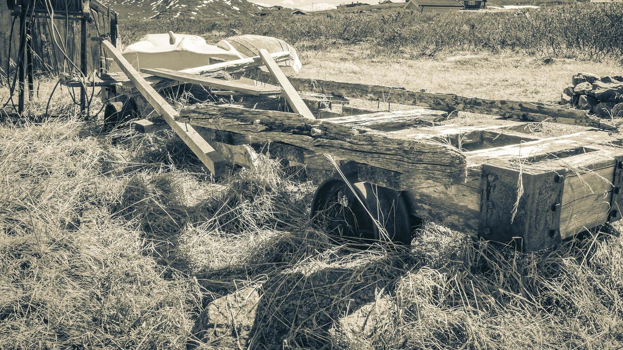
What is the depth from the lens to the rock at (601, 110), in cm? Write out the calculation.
Opposite edges: (591, 109), (611, 109)
Physical size across the line of sight ≈ 32.7 cm
Apparent size = 611 - 591 = 20 px
Focal length ≈ 450 px
Distance from the camera = focal length * physical size / apparent size = 450 * 32.7 / 20 = 735.8 cm
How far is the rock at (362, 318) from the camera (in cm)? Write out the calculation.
Opposite edges: (342, 333), (393, 304)
Physical size across the line of sight ≈ 29.3 cm
Apparent size = sqrt((393 - 342)^2 + (333 - 304)^2) = 59 px
Distance from the camera = focal length * physical size / apparent size = 450 * 29.3 / 59 = 223.5 cm
